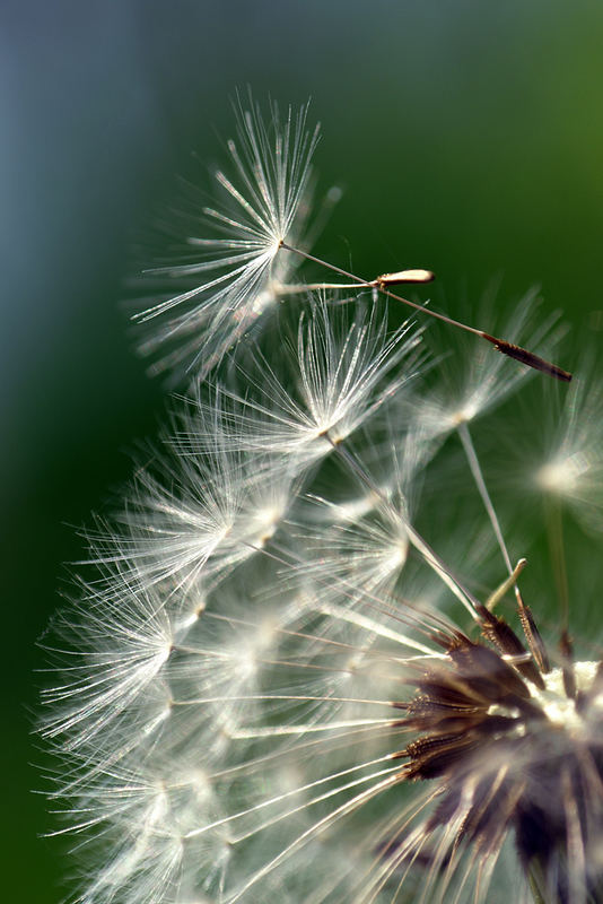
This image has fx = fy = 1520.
**The length of the thin stem at 436,314 is what, in cm?**
1.1

**How far into the scene is the thin stem at 436,314, counting from the camera, in cm?**
5.2

**Please report the distance between the lens and the brown seed tip at 529,358. Give it in cm.**
5.2

